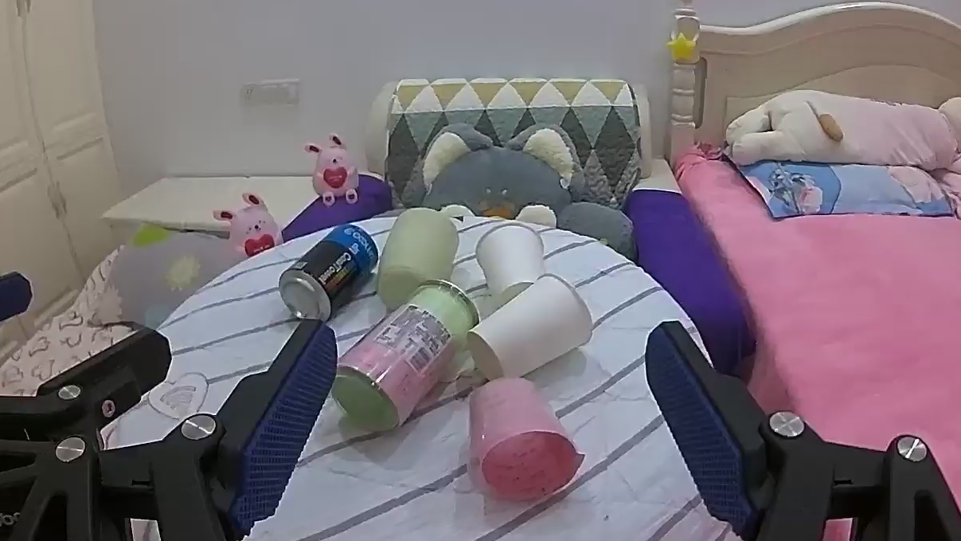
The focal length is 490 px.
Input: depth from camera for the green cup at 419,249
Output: 488 mm
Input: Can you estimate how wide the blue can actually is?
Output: 63 mm
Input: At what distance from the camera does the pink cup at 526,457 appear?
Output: 265 mm
